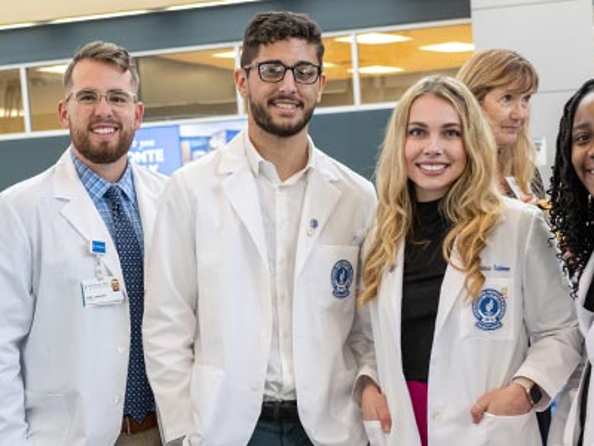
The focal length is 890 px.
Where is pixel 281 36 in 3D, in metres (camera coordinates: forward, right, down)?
(3.13, -0.06, -0.65)

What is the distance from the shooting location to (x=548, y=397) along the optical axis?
282cm

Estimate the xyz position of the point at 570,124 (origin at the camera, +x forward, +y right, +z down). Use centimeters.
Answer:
(280, 84, -30)

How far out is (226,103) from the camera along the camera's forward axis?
1361cm

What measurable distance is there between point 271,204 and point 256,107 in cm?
35

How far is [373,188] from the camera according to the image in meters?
3.39

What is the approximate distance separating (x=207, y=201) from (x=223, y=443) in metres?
0.83

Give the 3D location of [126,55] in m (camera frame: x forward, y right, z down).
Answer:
(3.53, -0.68, -0.67)

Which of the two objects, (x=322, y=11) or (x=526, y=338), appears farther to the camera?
(x=322, y=11)

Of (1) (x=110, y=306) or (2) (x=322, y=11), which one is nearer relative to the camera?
(1) (x=110, y=306)

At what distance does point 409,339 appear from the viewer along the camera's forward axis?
295 cm

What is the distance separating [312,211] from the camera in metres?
3.14

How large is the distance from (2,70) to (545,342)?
13.3m

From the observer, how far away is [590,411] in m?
2.64

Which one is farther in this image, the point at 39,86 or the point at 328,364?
the point at 39,86

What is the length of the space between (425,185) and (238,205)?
0.65 metres

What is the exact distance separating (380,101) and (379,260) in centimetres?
1006

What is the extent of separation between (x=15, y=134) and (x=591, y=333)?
43.0ft

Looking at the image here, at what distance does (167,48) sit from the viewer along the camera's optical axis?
44.6ft

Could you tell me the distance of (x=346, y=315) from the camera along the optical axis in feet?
10.4

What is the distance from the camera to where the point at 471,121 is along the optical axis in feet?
9.83
